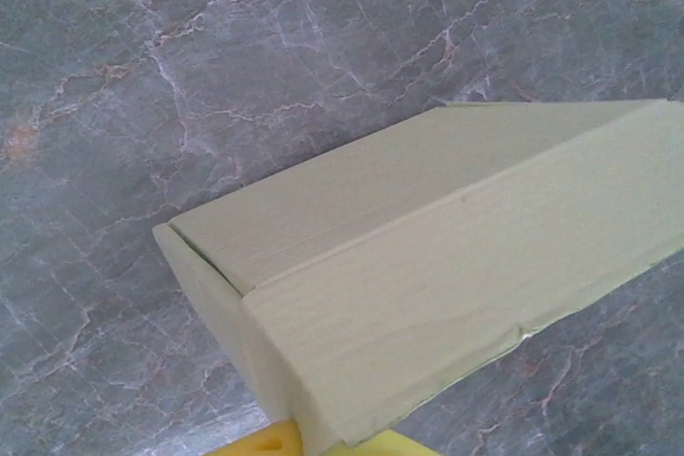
How far forward until the jaws are level with the paper box at pixel (359,278) in mm?
-> 18 mm
what's the in-plane offset to the paper box at pixel (359,278) from the tool tip's line
a) 11 mm to the right, 25 mm down
b) 11 mm to the right, 25 mm up
-> b)
